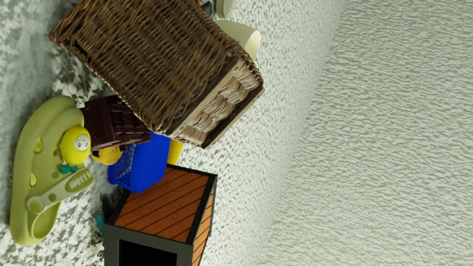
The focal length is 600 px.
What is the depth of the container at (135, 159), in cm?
95.5
